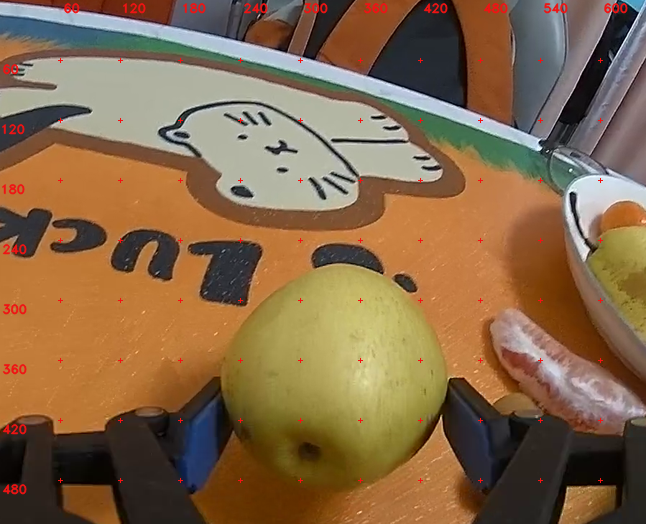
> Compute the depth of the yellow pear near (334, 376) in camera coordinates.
12.0 cm
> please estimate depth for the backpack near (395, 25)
62.6 cm
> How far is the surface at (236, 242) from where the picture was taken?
25.6 cm
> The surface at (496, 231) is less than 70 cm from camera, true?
yes
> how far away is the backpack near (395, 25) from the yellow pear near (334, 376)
60.9 cm
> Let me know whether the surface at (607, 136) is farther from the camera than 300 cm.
no
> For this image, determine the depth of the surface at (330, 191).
30.6 cm
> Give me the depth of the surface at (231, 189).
28.3 cm
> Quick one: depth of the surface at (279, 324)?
13.0 cm
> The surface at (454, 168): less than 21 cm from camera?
no
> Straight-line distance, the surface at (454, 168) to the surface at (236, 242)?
18.3 cm
